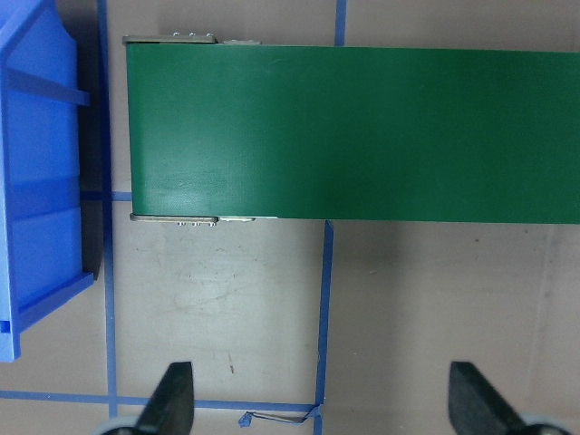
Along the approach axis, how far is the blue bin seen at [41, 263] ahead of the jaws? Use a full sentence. The forward offset of the blue bin seen at [41, 263] from the gripper's fingertips along the gripper's axis is 21.8cm.
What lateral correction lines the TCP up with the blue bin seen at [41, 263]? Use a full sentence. The TCP must translate sideways to align with the blue bin seen at [41, 263], by 24.1cm left.
